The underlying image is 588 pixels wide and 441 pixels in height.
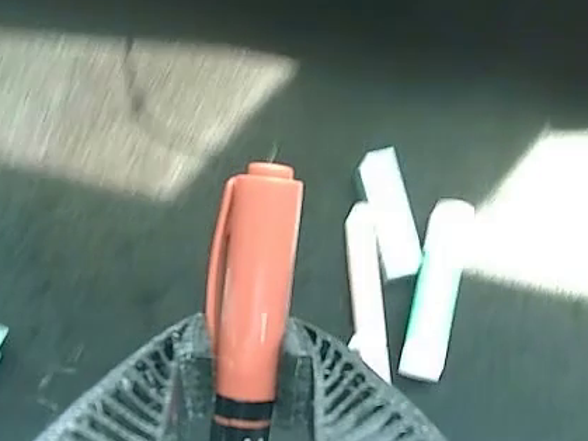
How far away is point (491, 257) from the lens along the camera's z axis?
13.00 inches

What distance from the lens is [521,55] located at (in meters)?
0.365

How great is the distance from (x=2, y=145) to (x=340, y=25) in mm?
198

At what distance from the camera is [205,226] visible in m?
0.335

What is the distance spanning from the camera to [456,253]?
1.074 ft

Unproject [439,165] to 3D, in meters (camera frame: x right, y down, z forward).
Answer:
(0.079, -0.030, 0.345)

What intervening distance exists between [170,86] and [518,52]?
0.197m

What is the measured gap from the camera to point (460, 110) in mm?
354

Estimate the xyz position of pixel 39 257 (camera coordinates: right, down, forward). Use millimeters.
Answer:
(-133, 19, 330)

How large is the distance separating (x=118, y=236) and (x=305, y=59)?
14.2 centimetres

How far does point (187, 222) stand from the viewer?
1.101 ft

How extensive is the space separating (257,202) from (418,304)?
206 millimetres

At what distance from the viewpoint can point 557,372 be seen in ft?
1.038

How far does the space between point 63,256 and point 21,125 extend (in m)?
0.077

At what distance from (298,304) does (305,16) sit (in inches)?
6.45

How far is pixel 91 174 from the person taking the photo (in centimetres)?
34.2

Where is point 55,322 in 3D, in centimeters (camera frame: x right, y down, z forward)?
(-12.2, 5.2, 32.1)

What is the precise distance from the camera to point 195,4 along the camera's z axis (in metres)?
0.363
